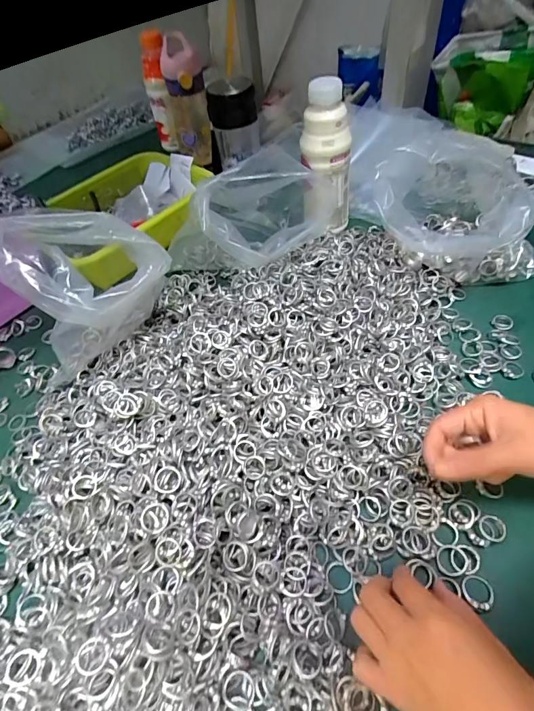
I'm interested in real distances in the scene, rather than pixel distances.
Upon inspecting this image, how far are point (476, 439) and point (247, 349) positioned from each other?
225 mm

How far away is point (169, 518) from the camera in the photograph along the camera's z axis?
31.6cm

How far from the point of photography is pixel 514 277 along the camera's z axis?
488 millimetres

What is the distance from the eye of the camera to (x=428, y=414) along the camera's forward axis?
0.394 meters

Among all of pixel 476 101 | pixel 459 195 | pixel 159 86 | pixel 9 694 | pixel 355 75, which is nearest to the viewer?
pixel 9 694

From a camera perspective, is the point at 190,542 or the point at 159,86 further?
the point at 159,86

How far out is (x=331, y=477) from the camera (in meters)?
0.342

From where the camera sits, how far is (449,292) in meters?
0.492

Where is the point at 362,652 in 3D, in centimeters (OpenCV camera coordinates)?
(6.2, 19.3, 25.6)

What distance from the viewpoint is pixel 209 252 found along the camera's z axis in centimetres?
57.5

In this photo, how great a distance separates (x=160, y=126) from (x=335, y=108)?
18.31 inches

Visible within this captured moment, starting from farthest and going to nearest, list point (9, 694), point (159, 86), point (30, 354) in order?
1. point (159, 86)
2. point (30, 354)
3. point (9, 694)

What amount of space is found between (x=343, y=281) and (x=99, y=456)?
32.7 cm

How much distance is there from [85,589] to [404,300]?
417mm

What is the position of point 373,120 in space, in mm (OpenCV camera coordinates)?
(178, -394, 660)

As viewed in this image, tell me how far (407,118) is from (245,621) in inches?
29.21

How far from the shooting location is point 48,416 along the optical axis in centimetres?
42.2

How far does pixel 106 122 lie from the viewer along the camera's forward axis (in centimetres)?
93.5

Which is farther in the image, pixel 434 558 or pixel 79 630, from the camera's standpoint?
pixel 434 558

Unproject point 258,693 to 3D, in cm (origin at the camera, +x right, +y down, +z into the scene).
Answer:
(-0.6, 22.8, 26.5)

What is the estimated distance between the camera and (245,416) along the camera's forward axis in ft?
1.253

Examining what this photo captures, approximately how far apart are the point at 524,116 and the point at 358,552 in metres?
1.646

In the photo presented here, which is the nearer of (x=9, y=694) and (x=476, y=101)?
(x=9, y=694)
